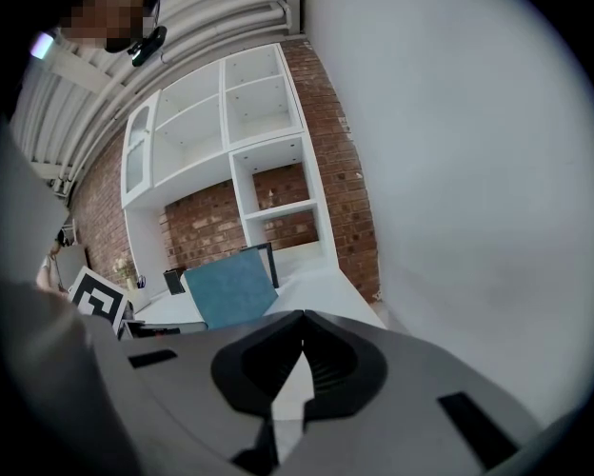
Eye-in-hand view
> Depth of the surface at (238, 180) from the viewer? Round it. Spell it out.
nineteen inches
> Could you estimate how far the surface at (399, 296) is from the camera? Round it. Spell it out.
twenty-three inches
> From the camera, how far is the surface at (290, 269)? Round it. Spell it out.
twenty-three inches
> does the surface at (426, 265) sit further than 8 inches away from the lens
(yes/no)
yes
